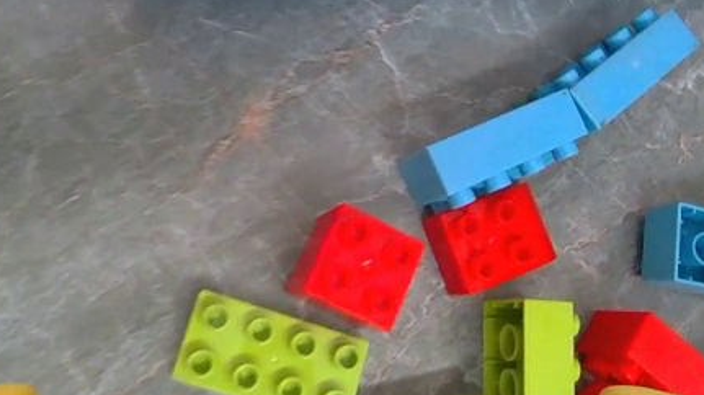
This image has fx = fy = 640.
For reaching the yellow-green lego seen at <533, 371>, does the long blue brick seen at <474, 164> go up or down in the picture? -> Down.
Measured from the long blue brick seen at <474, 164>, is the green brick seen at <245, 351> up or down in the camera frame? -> Down.
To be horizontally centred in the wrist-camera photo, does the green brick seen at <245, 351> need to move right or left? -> Right.
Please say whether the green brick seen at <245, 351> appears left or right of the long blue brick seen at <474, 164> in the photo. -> Left.
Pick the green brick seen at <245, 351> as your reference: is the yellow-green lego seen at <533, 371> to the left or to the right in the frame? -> Right.
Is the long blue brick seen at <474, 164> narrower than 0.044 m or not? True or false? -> True.
